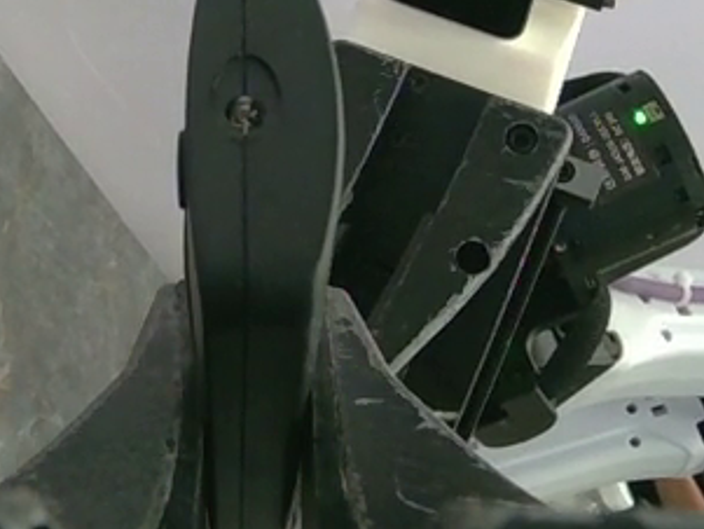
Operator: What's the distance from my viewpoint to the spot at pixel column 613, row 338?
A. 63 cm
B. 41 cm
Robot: B
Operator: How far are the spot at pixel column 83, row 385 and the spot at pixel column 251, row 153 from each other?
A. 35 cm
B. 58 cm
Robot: B
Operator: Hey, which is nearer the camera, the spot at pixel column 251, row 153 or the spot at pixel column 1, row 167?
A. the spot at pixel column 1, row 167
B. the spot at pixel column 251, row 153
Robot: B
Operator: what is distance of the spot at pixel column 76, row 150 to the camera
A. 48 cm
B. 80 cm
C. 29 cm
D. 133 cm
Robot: B
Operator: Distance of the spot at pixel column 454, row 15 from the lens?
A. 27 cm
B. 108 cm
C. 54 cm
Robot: A
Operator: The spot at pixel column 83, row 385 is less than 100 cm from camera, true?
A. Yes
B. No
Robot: A
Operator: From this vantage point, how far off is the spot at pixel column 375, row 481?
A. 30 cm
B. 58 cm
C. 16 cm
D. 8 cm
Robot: D
